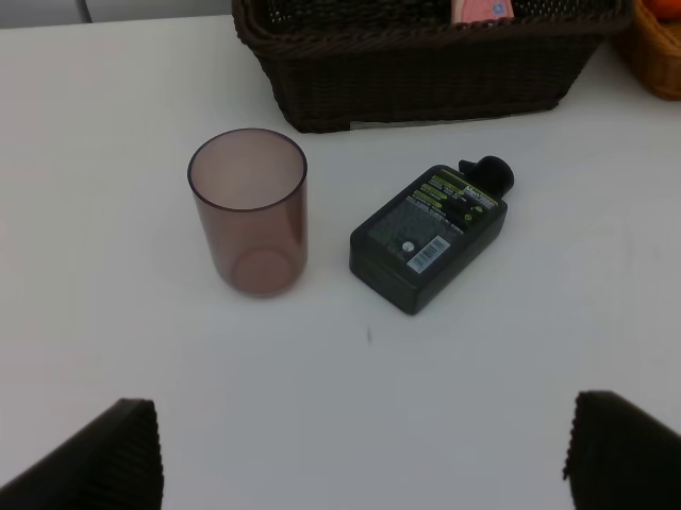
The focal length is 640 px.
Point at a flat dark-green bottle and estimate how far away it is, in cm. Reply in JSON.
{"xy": [431, 234], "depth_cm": 43.3}
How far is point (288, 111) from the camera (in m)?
0.522
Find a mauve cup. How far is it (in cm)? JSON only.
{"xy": [249, 210], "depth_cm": 35.9}
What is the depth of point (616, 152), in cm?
54.6
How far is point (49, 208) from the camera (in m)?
0.478
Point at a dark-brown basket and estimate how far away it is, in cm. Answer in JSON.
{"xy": [427, 74], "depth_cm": 49.8}
